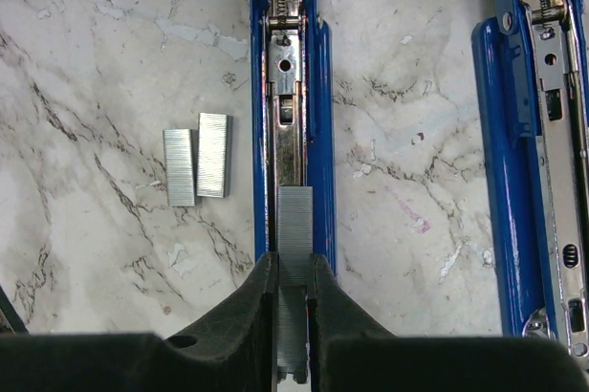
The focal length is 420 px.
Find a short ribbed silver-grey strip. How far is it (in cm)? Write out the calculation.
Location: (180, 170)
Opposite edges: (177, 129), (182, 206)
Size in pixels = sqrt((182 - 177)^2 + (206 - 129)^2) = 77 px
Physical size ≈ 3.3 cm
Depth = focal length * physical size / size in pixels = 420 * 3.3 / 77 = 18.0 cm
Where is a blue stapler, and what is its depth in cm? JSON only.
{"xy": [529, 41], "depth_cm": 14.1}
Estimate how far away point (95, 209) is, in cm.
19.0
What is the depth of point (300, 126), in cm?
15.2
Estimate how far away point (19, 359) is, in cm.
3.3
